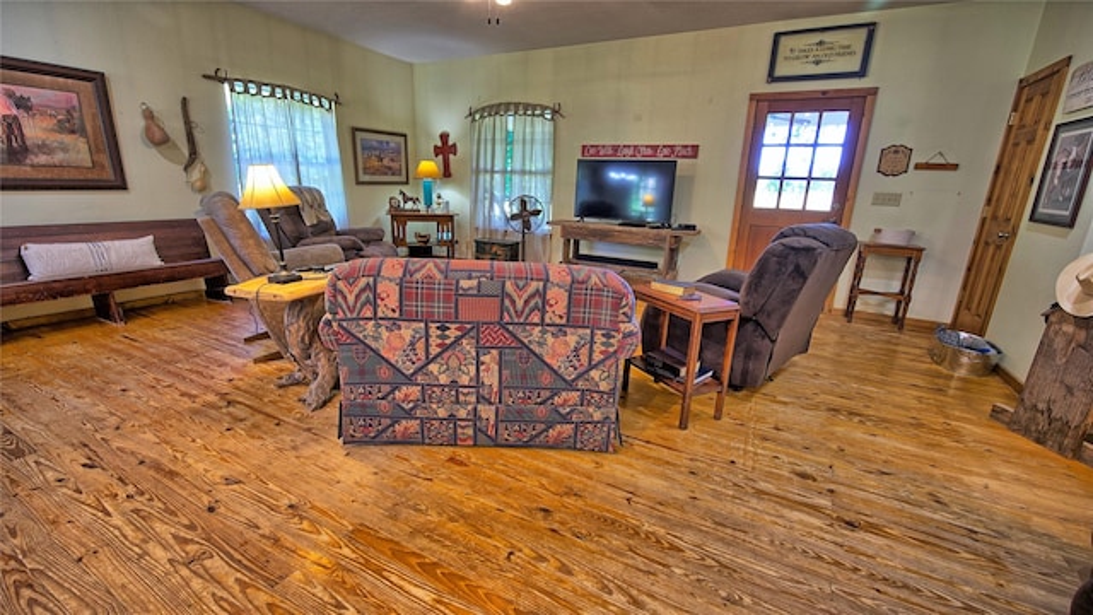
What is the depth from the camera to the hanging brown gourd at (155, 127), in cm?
369.4
